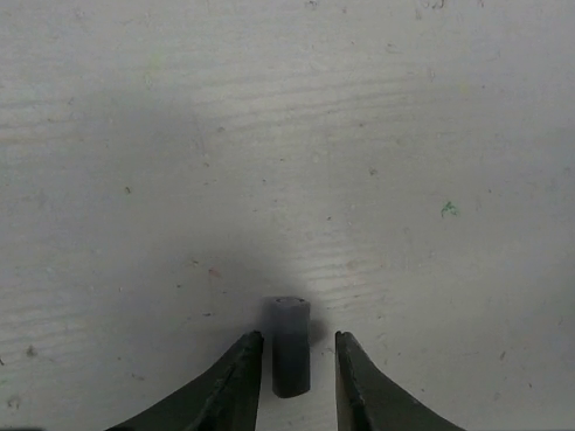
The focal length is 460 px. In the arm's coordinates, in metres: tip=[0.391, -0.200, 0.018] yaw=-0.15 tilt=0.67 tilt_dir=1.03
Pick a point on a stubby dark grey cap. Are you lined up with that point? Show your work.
Stubby dark grey cap: pixel (290, 350)
Where the gripper would land if lowered straight down: (300, 338)
Gap right in the image ≈ -0.004 m
Gap up in the image ≈ -0.004 m
Image right, in the arm's axes = (cos(yaw), sin(yaw)) = (cos(-0.15), sin(-0.15)) = (0.989, -0.149)
Image up, in the arm's axes = (-sin(yaw), cos(yaw)) = (0.149, 0.989)
Move = gap right × image right + gap up × image up = -0.004 × (0.989, -0.149) + (-0.004) × (0.149, 0.989) = (-0.005, -0.003) m
Goal = tip + move = (0.391, -0.200) + (-0.005, -0.003) = (0.386, -0.203) m
Length of the move = √((-0.005)² + (-0.003)²) = 0.006 m
Lined up (within 0.02 m)? 0.006 < 0.02, so yes
